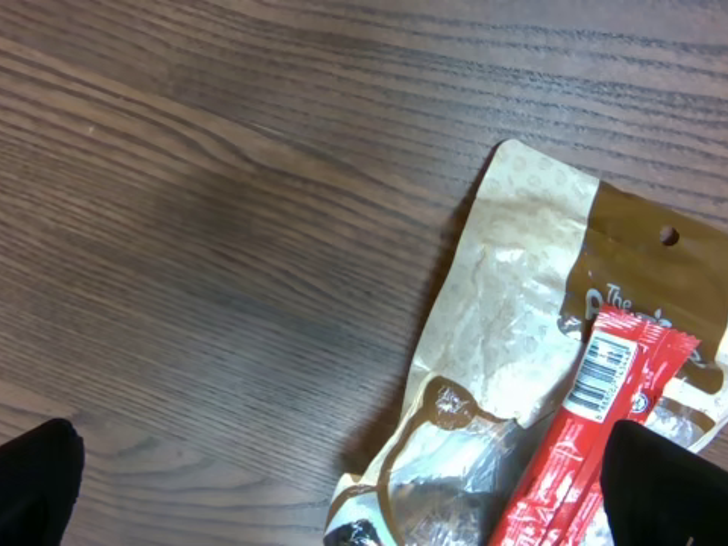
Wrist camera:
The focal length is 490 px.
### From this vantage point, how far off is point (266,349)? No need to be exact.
23 centimeters

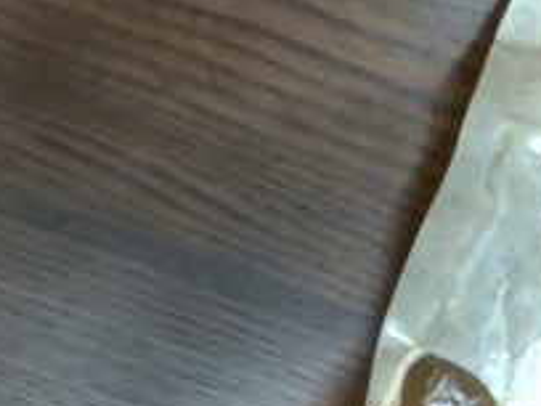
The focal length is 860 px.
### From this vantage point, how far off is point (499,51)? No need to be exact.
20 centimeters

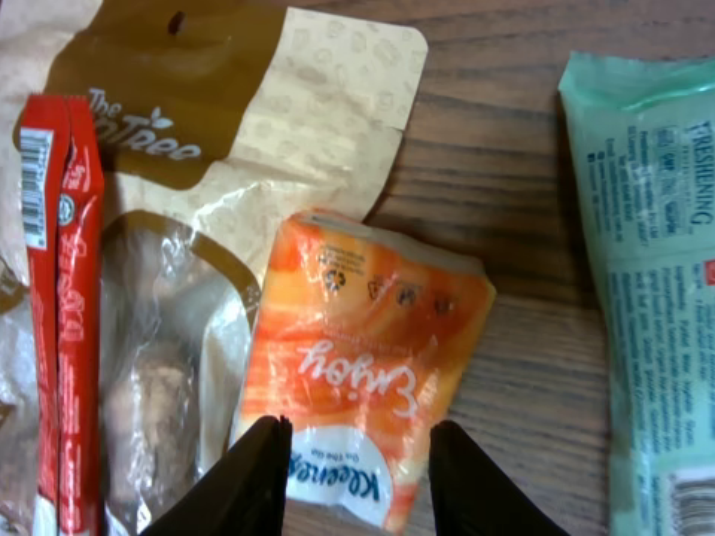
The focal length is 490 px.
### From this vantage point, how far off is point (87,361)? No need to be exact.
14 centimeters

